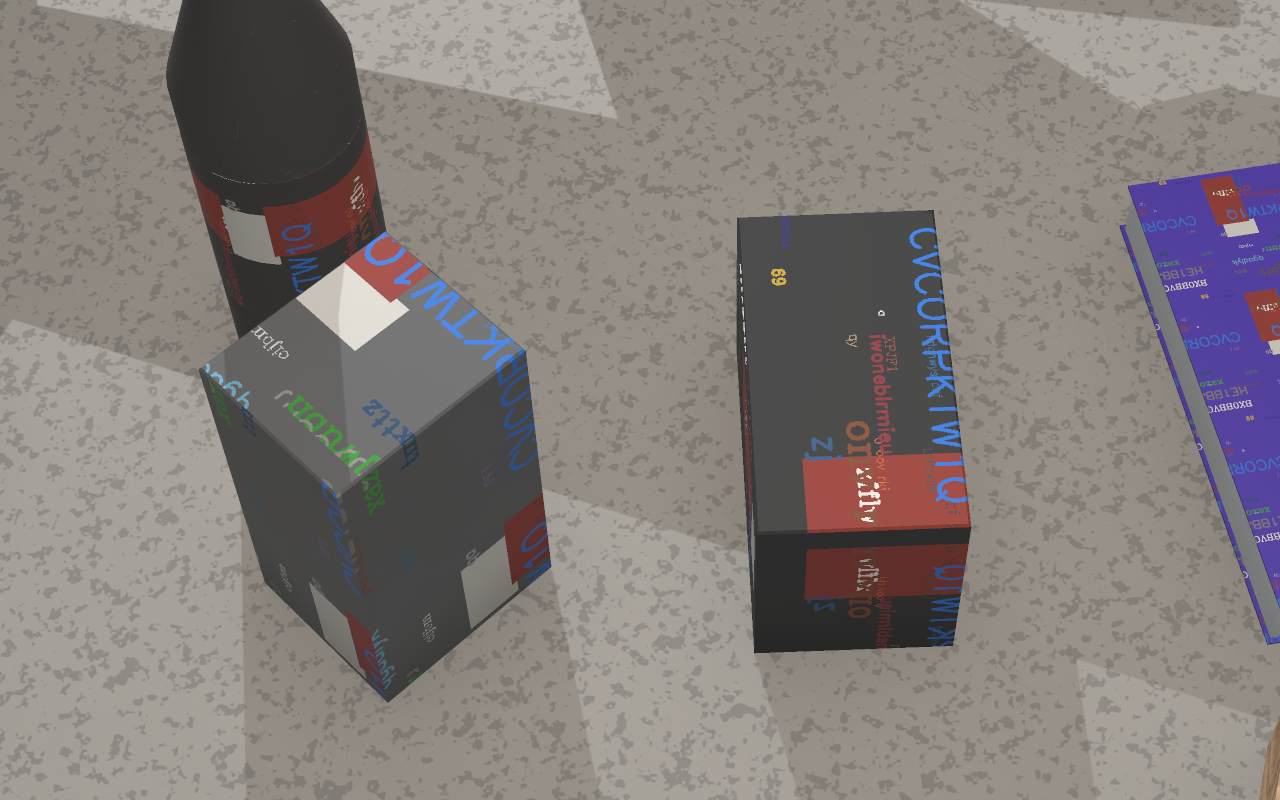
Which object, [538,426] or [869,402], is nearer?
[869,402]

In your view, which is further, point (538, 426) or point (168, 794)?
point (538, 426)

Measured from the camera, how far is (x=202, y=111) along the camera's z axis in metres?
0.765

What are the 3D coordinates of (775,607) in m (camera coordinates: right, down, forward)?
(0.044, 0.067, 0.787)

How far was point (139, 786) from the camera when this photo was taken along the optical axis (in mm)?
793

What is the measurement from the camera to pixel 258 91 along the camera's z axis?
29.79 inches

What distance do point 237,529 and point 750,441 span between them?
0.633 feet

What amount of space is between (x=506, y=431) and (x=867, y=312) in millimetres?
129

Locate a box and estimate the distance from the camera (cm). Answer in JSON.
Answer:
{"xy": [384, 462], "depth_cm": 70.9}

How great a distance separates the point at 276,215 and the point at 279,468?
107mm

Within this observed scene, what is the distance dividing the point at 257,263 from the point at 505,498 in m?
0.123

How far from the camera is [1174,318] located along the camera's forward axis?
2.830 ft

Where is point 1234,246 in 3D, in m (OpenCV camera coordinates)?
(0.212, -0.055, 0.873)

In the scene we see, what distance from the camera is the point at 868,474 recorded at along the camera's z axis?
29.93 inches

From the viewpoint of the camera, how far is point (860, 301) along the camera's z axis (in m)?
0.798

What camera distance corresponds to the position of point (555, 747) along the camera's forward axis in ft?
2.611

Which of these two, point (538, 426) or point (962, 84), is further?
point (962, 84)

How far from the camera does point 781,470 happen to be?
2.500 ft
